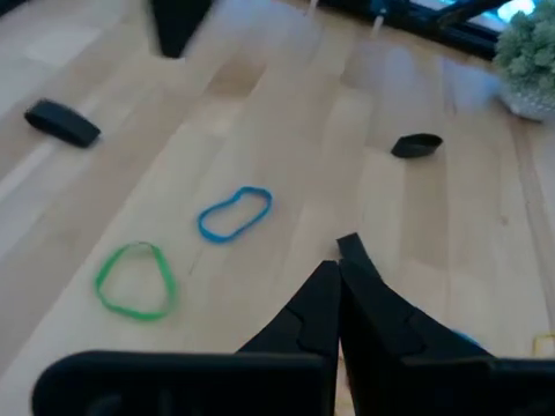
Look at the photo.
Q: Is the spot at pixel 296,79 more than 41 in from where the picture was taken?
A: No.
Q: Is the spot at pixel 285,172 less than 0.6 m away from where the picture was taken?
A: Yes.
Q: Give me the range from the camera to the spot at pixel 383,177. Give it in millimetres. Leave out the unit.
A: 386
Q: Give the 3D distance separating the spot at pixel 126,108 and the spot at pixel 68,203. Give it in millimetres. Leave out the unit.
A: 124
